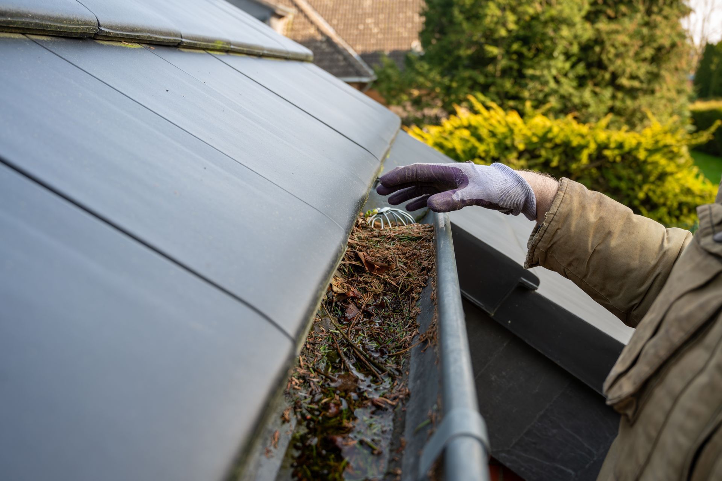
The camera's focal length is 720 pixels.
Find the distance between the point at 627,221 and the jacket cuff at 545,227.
10.8 cm

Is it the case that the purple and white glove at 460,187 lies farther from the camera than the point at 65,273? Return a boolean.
True

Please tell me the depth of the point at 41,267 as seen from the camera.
59.4 cm

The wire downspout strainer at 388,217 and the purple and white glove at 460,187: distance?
13.0 cm

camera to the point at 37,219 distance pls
62.1 cm

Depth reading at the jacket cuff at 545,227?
99.5 cm

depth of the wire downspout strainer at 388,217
109.9 cm

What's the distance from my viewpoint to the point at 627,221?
97.7 cm

